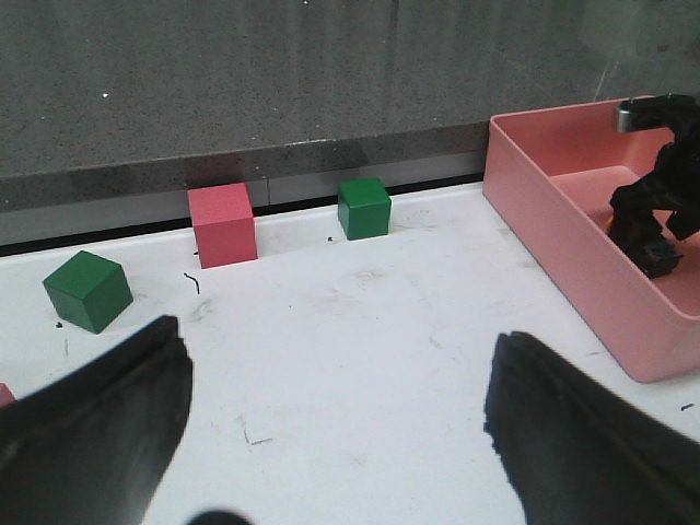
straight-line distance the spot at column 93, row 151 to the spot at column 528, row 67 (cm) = 56.5
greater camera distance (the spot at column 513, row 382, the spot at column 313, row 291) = spot at column 313, row 291
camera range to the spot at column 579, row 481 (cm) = 7.9
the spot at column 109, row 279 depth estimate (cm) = 48.8
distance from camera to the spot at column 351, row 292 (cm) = 54.8
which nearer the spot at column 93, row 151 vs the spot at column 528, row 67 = spot at column 93, row 151
